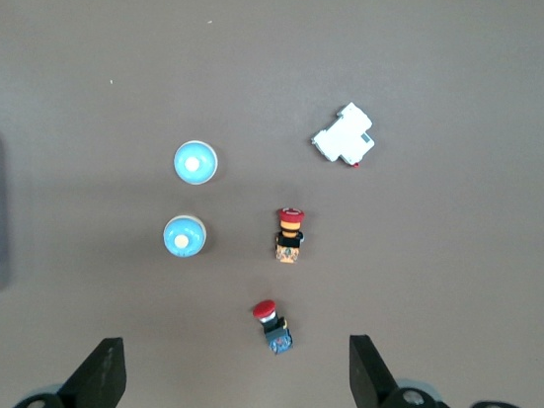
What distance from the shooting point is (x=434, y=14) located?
21.35 inches

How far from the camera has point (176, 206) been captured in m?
0.582

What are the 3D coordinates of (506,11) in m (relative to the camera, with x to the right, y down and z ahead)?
(0.332, -0.272, 0.543)

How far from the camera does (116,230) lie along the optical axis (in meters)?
0.586

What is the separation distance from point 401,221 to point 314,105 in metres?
0.222

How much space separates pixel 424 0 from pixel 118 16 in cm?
43.2

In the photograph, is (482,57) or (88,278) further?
(88,278)

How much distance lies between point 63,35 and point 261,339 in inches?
21.61

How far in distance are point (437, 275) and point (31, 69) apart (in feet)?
2.262

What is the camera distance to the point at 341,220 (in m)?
0.591

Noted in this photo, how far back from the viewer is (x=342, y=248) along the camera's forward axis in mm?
598

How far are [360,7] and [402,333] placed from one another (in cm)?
50.3

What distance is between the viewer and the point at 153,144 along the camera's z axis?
56.6cm

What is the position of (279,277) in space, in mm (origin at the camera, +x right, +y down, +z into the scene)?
(12, 115, 604)

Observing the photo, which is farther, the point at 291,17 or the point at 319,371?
the point at 319,371

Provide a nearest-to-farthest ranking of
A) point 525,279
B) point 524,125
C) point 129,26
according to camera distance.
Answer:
1. point 129,26
2. point 524,125
3. point 525,279

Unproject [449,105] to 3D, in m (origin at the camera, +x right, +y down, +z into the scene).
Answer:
(0.260, -0.145, 0.564)

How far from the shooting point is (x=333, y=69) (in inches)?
21.75

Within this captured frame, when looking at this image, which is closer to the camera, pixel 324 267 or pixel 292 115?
pixel 292 115

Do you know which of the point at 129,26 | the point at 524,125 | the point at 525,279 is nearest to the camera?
the point at 129,26

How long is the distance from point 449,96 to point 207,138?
0.360m

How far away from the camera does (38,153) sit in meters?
0.563

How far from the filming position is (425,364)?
0.634m
